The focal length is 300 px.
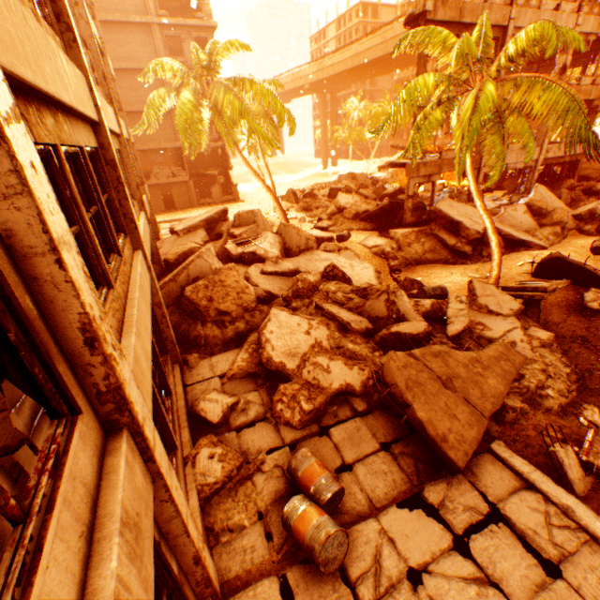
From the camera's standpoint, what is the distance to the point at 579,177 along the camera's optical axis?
72.4ft

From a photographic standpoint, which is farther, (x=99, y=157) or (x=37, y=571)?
(x=99, y=157)

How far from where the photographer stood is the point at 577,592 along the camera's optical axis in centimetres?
379

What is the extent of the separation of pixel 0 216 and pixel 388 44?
189ft

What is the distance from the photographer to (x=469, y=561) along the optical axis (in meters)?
4.14

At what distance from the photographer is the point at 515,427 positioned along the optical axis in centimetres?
610

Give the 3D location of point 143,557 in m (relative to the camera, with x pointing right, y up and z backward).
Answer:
(-0.99, -1.64, -1.91)

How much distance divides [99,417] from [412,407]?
484 cm

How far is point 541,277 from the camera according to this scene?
38.9 feet

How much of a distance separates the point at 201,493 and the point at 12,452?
3444 mm

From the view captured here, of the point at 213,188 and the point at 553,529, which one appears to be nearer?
the point at 553,529

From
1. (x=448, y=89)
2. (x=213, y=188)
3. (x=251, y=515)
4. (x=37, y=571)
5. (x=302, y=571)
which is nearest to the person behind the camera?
(x=37, y=571)

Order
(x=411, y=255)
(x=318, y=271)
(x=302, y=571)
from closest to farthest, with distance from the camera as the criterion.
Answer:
1. (x=302, y=571)
2. (x=318, y=271)
3. (x=411, y=255)

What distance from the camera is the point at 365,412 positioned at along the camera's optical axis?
21.5ft

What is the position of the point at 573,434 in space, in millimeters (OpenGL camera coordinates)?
(5010, -2466, -5500)

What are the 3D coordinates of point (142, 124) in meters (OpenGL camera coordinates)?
(-9.09, 10.17, -17.36)

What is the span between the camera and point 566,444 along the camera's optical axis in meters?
5.17

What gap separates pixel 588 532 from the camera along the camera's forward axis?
169 inches

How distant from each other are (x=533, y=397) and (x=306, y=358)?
551 centimetres

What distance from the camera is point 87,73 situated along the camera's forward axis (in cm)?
498

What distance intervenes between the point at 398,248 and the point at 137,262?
41.4 ft

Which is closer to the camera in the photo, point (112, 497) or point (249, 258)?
point (112, 497)

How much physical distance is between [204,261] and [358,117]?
242 feet
